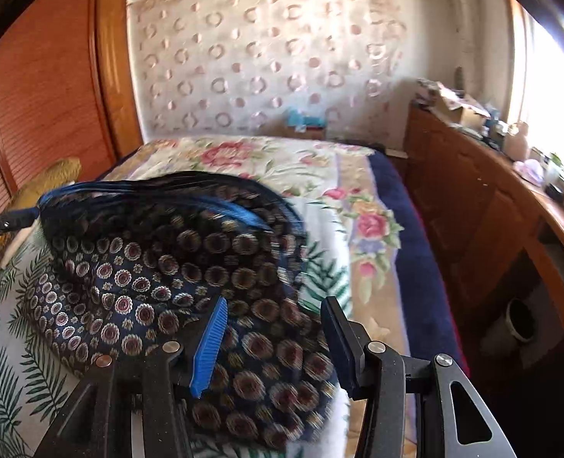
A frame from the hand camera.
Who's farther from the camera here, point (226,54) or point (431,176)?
Point (226,54)

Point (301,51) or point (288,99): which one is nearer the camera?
Point (301,51)

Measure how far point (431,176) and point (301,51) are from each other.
1.31 metres

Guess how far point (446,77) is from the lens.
1.35 metres

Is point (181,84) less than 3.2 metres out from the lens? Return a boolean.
True

